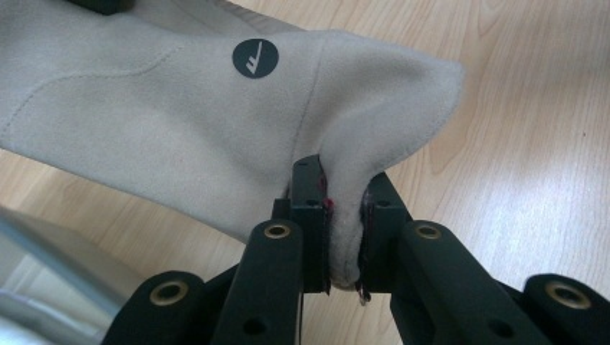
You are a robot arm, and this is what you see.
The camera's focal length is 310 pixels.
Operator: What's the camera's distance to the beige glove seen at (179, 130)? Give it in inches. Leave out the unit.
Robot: 3.9
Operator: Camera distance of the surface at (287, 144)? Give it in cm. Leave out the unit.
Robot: 10.3
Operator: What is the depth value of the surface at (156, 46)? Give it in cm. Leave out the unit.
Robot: 10.0
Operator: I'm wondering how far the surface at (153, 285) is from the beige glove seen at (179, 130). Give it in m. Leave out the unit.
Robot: 0.056
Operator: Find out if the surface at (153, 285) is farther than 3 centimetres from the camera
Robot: yes
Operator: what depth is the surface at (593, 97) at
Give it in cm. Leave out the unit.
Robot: 21.3
